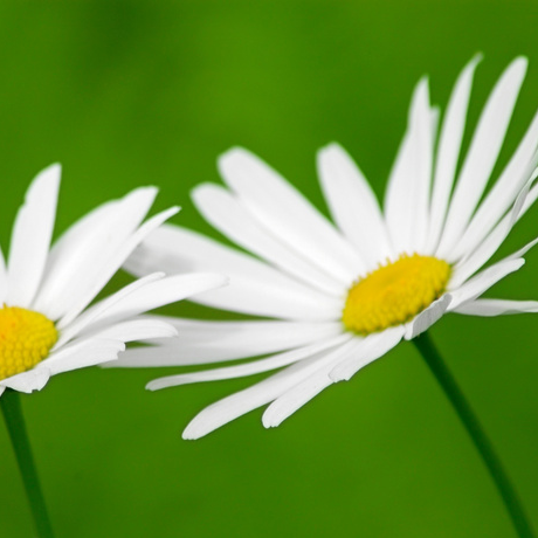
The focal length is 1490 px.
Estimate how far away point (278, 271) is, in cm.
17.9
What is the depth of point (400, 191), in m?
0.179
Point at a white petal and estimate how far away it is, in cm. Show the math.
Position in the image: (225, 343)
Edge pixels: (115, 364), (339, 326)
Apparent size = sqrt((339 - 115)^2 + (364 - 326)^2) = 227 px
True size: about 2.5 cm
Depth = focal length * true size / apparent size = 1490 * 2.5 / 227 = 16.4 cm
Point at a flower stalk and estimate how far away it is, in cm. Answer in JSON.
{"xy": [504, 496], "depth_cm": 13.6}
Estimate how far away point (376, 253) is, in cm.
17.7
